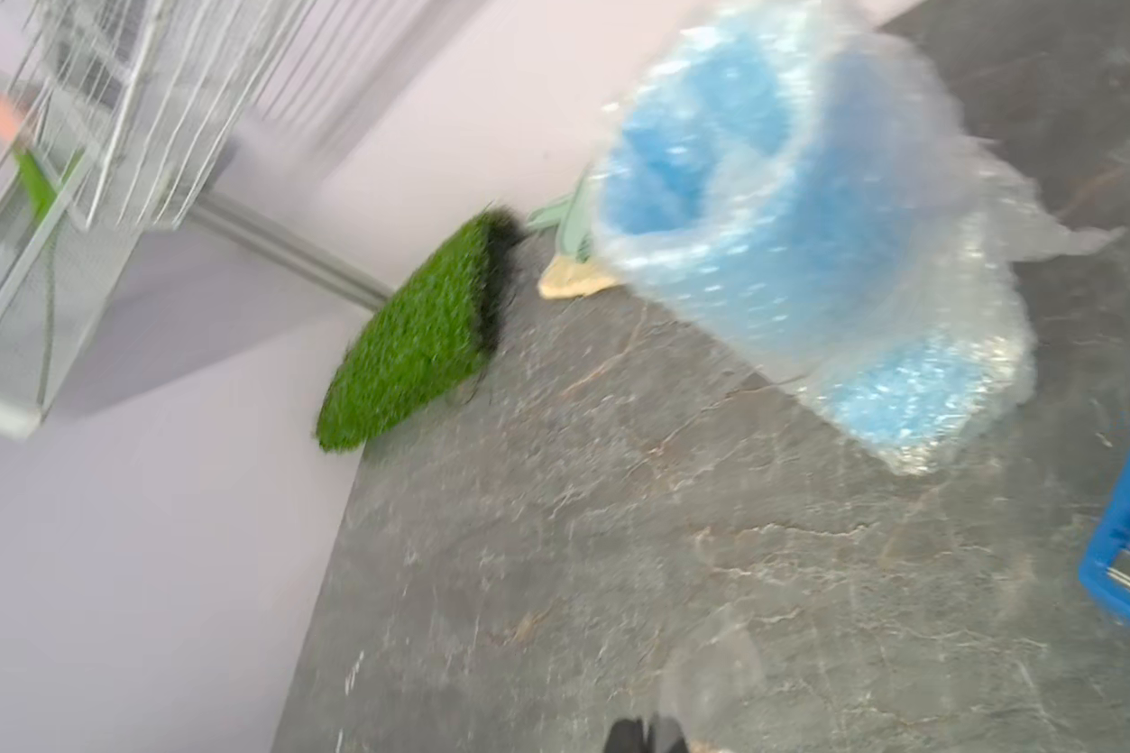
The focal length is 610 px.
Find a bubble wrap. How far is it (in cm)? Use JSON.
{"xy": [810, 213], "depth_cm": 15.7}
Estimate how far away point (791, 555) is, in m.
0.300
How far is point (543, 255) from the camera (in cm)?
60.1
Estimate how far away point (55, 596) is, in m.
0.601
